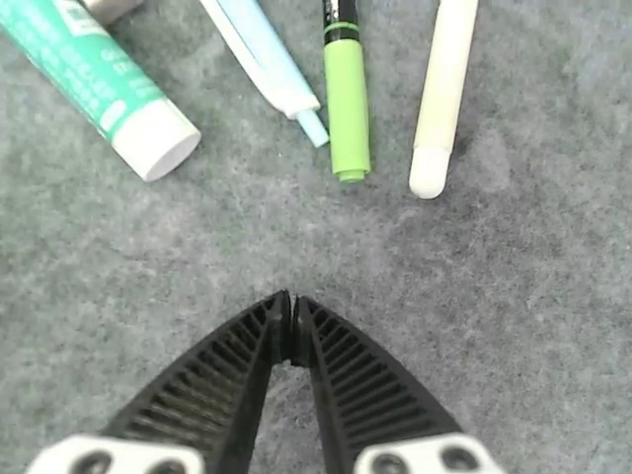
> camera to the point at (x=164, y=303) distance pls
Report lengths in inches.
Roughly 5.1 in from the viewpoint.
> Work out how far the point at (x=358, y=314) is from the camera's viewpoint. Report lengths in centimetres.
It's 13.9 cm away.
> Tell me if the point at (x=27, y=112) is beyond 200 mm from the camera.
no
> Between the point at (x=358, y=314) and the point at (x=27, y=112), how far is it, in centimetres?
Looks like 11.2 cm.
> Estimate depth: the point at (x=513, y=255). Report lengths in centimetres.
Around 15.0 cm.
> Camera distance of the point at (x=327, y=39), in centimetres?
Maybe 13.1 cm.
